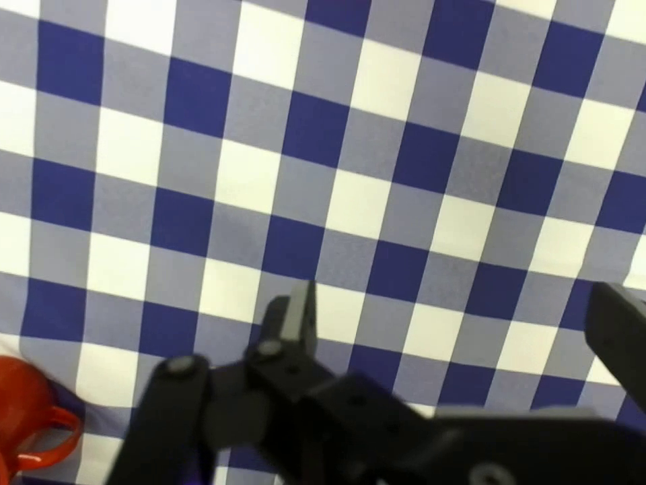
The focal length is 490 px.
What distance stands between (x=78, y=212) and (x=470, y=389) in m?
0.334

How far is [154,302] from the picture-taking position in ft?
1.251

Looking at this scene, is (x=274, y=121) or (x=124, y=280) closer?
(x=274, y=121)

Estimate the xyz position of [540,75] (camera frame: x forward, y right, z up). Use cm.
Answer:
(33.8, 15.3, 11.8)

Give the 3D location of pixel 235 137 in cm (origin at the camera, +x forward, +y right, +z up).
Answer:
(34.7, -6.0, 7.3)

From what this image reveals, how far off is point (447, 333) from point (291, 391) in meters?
0.315

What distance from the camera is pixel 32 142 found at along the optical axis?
347 millimetres

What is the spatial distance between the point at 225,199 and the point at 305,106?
8.7cm

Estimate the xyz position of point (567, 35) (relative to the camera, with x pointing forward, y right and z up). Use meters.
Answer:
(0.330, 0.168, 0.143)

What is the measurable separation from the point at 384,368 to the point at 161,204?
0.214 m

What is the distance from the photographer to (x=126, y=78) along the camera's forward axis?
336 mm

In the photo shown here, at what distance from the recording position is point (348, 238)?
14.55 inches

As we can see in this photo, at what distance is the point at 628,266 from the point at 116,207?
394 millimetres

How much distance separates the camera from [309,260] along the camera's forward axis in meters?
0.374

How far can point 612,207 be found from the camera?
0.367m

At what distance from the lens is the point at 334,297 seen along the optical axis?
383mm

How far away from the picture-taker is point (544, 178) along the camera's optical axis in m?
0.359

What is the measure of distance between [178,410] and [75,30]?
31.3 centimetres

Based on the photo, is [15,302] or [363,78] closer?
[363,78]

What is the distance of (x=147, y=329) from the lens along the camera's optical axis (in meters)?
0.387
